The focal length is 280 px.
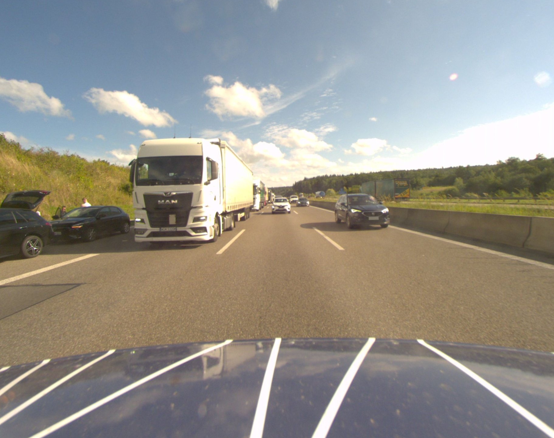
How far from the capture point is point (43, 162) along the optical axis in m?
25.4

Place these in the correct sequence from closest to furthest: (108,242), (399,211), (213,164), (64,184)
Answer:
1. (213,164)
2. (108,242)
3. (399,211)
4. (64,184)

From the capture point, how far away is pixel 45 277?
6552 mm

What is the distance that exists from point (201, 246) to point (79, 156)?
3519 centimetres

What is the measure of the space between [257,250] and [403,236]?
5845 mm

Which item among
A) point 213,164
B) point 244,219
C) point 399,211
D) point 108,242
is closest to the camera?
point 213,164

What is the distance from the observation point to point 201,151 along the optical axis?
897 cm

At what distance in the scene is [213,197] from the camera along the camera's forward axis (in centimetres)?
975

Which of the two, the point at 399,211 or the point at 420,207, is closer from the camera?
the point at 420,207

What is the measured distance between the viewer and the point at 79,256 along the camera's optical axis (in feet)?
29.6

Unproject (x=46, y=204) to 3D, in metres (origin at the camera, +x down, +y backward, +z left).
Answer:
(-1.00, -18.82, 15.59)

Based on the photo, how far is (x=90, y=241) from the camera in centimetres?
1110

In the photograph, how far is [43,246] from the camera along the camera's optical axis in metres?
8.59

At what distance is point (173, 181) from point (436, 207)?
1141 centimetres

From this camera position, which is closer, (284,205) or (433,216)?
(433,216)

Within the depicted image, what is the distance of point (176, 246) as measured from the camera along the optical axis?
1022cm

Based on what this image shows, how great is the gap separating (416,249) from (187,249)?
7.31m

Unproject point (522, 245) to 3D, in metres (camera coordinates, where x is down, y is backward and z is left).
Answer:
(0.69, -7.48, -6.59)

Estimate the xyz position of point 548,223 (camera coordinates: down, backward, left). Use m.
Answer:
(0.09, -6.89, -6.77)

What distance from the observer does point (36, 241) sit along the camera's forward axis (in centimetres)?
839

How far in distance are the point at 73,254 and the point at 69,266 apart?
79.8 inches

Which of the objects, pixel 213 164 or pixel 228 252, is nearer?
pixel 228 252

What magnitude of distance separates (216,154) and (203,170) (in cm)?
225
